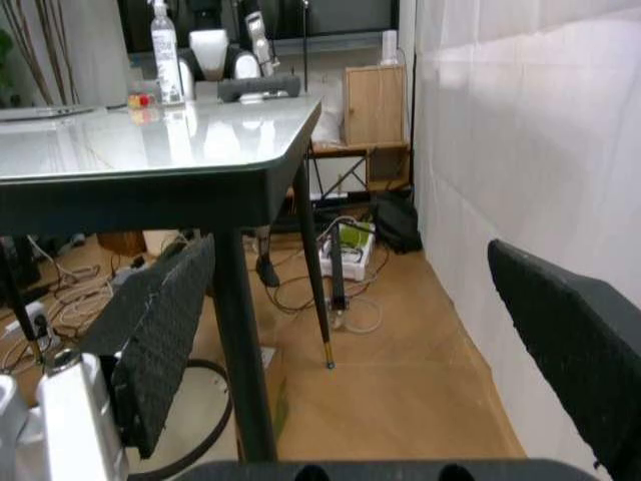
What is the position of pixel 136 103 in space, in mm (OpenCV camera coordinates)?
(-496, -281, 881)

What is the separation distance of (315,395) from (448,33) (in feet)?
4.032

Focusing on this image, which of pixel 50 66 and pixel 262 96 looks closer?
pixel 262 96

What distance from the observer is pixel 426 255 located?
5.940 feet

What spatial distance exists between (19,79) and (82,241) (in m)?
1.189

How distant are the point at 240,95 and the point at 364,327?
3.087ft

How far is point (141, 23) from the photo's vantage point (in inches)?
93.65

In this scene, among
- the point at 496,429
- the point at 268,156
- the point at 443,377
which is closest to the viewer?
the point at 268,156

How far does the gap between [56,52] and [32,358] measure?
1999 millimetres

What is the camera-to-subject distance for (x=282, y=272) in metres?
1.922

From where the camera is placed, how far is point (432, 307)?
154.3cm

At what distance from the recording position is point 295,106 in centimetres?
64.0

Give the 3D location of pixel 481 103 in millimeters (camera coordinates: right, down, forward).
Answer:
(552, -347, 1090)

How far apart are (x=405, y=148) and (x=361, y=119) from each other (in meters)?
0.353

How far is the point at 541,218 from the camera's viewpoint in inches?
31.58

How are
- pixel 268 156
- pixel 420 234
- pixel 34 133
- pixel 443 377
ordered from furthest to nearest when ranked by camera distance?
pixel 420 234 > pixel 443 377 > pixel 34 133 > pixel 268 156

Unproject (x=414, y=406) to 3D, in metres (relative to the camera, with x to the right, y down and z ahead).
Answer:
(0.332, 0.428, 1.114)

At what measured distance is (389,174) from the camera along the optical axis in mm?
2412

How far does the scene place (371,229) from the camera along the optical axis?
2.068 meters

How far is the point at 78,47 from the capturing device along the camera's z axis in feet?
8.490

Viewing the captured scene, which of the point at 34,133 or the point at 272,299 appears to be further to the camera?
the point at 272,299

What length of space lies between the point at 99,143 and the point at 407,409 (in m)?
1.047

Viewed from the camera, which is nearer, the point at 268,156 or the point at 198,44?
the point at 268,156
